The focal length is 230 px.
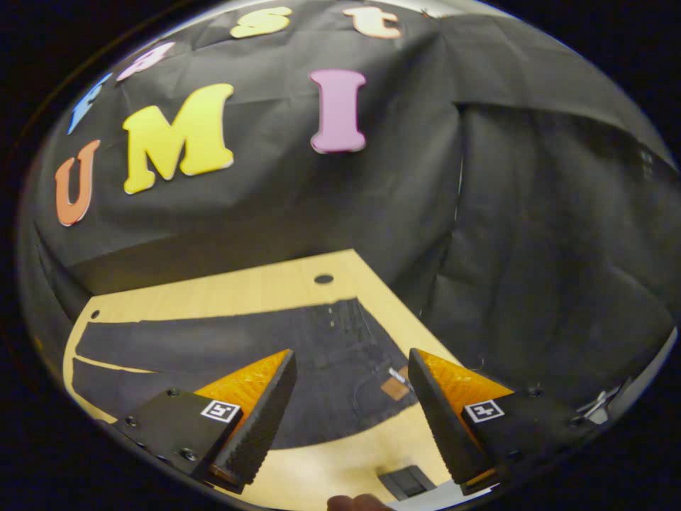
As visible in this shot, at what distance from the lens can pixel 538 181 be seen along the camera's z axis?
1.652ft

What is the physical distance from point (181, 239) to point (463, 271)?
1084 mm

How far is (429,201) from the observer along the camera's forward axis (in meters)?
0.77

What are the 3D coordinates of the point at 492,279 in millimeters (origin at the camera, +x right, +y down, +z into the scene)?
(616, 110, 776)

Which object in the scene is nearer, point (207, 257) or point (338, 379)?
point (338, 379)

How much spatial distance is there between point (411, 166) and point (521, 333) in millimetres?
894

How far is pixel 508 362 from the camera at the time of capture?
0.76m

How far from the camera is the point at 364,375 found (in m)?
0.32

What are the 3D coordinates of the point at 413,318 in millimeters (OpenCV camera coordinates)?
(160, 156, 464)

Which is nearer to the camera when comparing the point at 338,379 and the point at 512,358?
the point at 338,379

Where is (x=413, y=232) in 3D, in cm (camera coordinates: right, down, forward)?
(27.0, -9.8, 80.8)

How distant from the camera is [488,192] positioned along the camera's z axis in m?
0.68

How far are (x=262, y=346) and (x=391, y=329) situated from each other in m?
0.27

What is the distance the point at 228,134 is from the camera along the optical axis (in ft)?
1.72

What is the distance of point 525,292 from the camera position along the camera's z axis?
0.66 metres

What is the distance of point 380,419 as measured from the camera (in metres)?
0.25

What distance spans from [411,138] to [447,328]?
3.225ft

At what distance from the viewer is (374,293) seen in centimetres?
55.8

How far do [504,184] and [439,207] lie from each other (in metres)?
0.28

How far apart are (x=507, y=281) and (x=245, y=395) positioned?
0.95 meters
